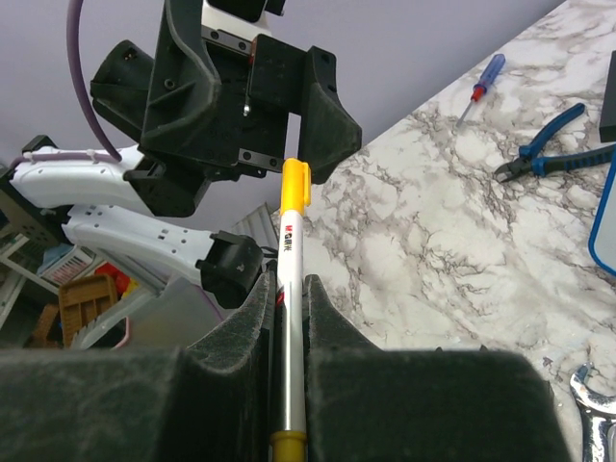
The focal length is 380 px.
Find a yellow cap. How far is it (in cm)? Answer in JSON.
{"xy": [295, 170], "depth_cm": 18.5}
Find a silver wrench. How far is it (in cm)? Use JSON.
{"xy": [598, 408], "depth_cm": 29.9}
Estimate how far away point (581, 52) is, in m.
0.583
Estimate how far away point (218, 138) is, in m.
0.245
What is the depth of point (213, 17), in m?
0.258
